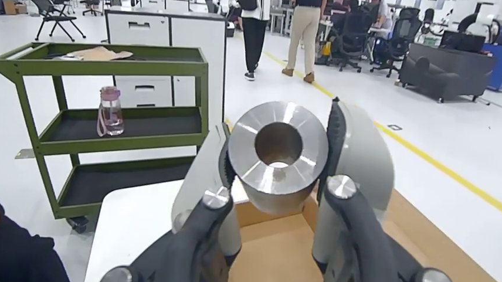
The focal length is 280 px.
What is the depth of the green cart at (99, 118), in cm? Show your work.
Real size ≈ 70.6 cm
Edges: (32, 147), (207, 72)
Size in pixels = √((207 − 32)² + (147 − 72)²) = 190 px
Distance from the camera = focal length × real size ÷ size in pixels = 280 × 70.6 ÷ 190 = 104.0 cm
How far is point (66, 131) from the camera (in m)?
1.161
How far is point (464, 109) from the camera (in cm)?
288.9
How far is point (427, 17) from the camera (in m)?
3.347
